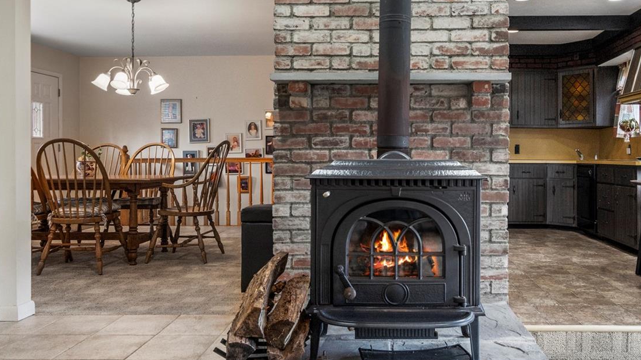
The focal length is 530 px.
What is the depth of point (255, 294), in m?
1.920
